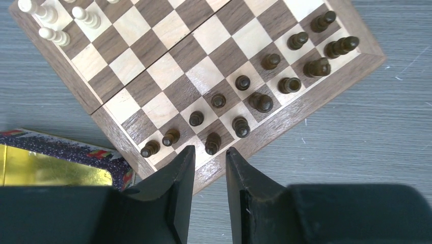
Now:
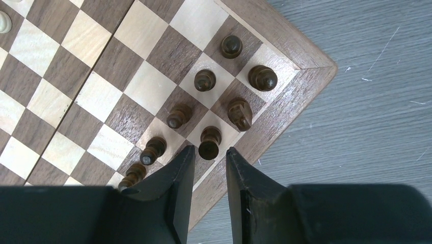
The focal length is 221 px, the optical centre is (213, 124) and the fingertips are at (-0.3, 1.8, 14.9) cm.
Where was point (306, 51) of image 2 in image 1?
[369, 41]
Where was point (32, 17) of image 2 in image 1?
out of view
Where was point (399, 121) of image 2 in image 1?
[415, 115]
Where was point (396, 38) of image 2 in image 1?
[425, 54]
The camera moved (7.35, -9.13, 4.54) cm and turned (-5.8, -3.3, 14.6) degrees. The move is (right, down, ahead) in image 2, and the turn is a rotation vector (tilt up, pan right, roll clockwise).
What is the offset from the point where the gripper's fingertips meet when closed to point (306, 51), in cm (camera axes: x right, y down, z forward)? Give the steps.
Match in image 1: (369, 41)
Lens distortion: small
With the camera's turn undone = (369, 41) rotated by (5.8, 3.3, -14.6) degrees = (366, -33)
Shift in y = -33 − 51 = -84 px
Pixels from centre = -33 − 124 = -157 px
Depth = (focal length × move down − pixels from centre × move ahead) ÷ shift = (221 × (-9.13) − (-157) × 4.54) ÷ (-84) = (-2017.73 − (-712.78)) ÷ (-84) = -1304.95 ÷ (-84) = 15.5 cm
Right of the camera = (x − centre x) × depth ÷ focal length = (306 − 213) × 15.5 ÷ 221 = 6.5 cm
Down from the camera = (y − centre y) × depth ÷ focal length = (51 − 124) × 15.5 ÷ 221 = -5.1 cm
From the fingertips = (right, down, depth) − fingertips = (6.5, -5.1, 15.5) − (-0.3, 1.8, 14.9) = (6.8, -6.9, 0.6) cm
Would the fingertips close on that exact spot? no
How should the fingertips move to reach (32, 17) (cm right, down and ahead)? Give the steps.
Match in image 1: out of view, so can't triangulate
Depth by eye ≈ 15.7 cm
Right of the camera ≈ -13.0 cm
Down from the camera ≈ -7.7 cm
From the fingertips = (right, down, depth) − fingertips = (-13.0, -7.7, 15.7) − (-0.3, 1.8, 14.9) = (-12.7, -9.5, 0.8) cm
Would the fingertips close on that exact spot? no
